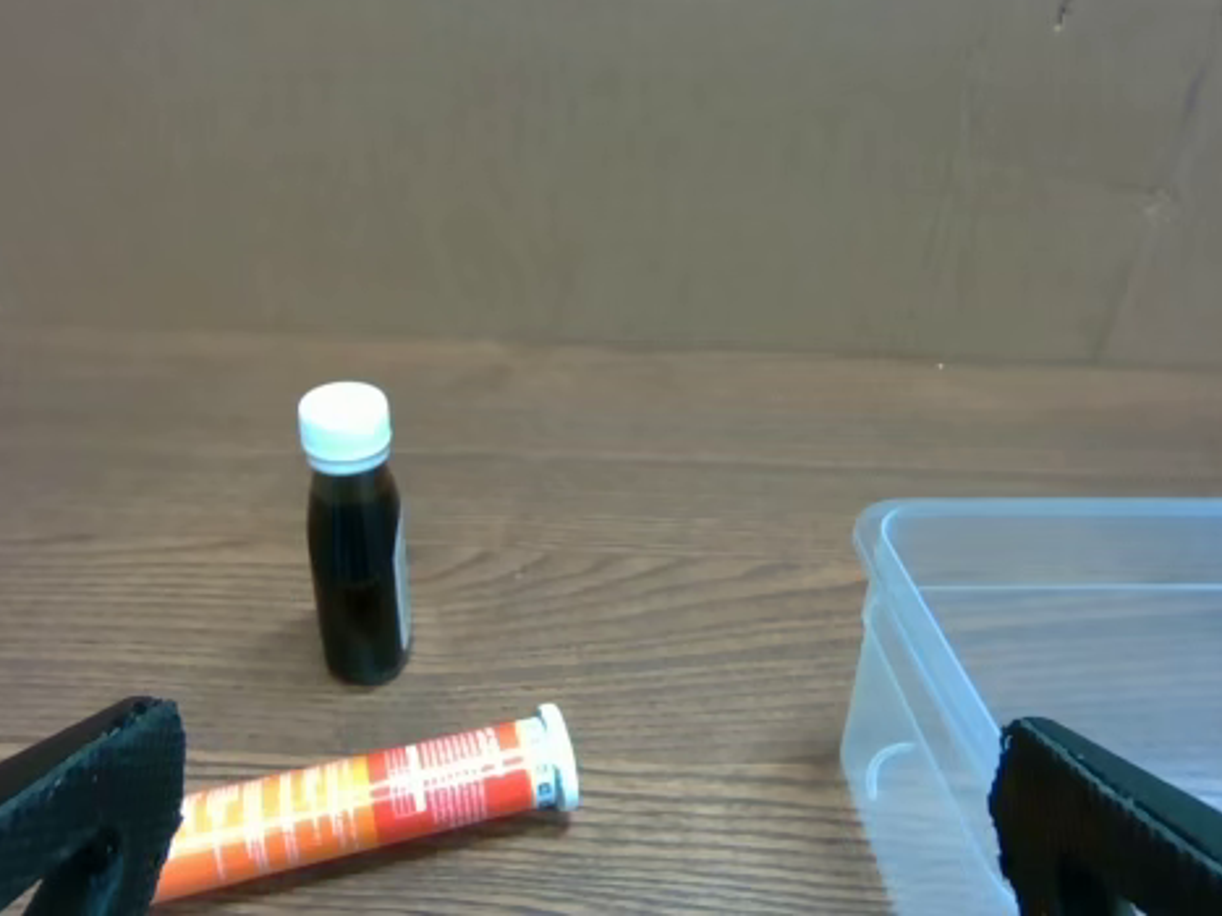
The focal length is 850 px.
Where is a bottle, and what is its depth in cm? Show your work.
Location: (359, 566)
Edges: (310, 537), (402, 529)
Apparent span = √((402 − 310)² + (537 − 529)²) = 92 px
Physical span ≈ 3.1 cm
Distance = focal length × physical span ÷ apparent span = 850 × 3.1 ÷ 92 = 28.6 cm
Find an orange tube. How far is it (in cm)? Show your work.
Location: (278, 823)
Edges: (349, 760), (368, 846)
Apparent span = √((368 − 349)² + (846 − 760)²) = 88 px
Physical span ≈ 2.6 cm
Distance = focal length × physical span ÷ apparent span = 850 × 2.6 ÷ 88 = 25.1 cm
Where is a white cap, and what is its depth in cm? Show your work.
Location: (341, 406)
Edges: (345, 383), (345, 475)
Apparent span = 475 − 383 = 92 px
Physical span ≈ 3.3 cm
Distance = focal length × physical span ÷ apparent span = 850 × 3.3 ÷ 92 = 30.5 cm
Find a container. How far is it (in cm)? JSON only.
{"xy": [1191, 626], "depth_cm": 29.2}
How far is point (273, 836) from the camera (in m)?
0.245
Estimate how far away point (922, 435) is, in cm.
52.3
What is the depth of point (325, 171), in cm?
56.1
